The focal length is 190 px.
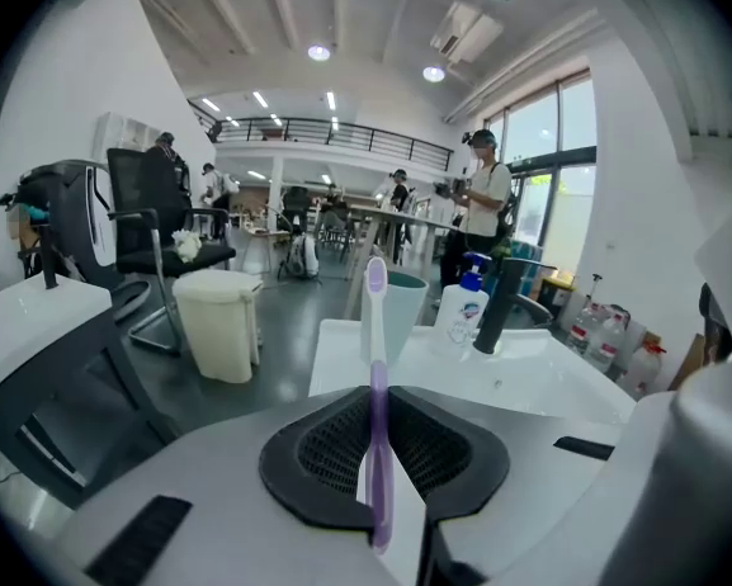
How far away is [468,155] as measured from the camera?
411.4 cm

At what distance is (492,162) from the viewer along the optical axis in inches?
43.96

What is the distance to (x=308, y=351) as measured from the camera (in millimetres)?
974

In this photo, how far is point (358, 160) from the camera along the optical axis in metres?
4.649

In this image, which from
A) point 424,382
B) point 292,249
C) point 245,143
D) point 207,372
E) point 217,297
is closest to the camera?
point 424,382

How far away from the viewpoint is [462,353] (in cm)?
30.2

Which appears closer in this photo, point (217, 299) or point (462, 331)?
point (462, 331)

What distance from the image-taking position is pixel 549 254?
2400 mm

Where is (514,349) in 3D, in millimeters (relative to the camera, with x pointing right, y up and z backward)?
(317, -122, -340)

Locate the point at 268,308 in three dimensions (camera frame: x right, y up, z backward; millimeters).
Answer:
(-695, -112, -1293)

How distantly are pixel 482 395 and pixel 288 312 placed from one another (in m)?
1.270

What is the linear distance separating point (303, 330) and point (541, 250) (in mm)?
2707

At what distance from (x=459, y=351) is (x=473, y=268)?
14.1 cm

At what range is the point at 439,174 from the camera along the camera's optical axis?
493.7cm

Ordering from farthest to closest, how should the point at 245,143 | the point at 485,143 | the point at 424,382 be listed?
1. the point at 245,143
2. the point at 485,143
3. the point at 424,382

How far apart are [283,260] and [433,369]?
6.116ft

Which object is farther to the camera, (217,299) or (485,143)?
(485,143)

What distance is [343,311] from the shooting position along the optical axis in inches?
57.42

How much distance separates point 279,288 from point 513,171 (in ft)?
16.042

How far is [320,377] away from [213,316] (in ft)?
1.867

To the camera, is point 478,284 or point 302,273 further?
point 302,273

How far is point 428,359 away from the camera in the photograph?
29.6cm

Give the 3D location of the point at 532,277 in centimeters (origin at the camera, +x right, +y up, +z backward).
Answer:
(208.8, 20.5, -195.1)
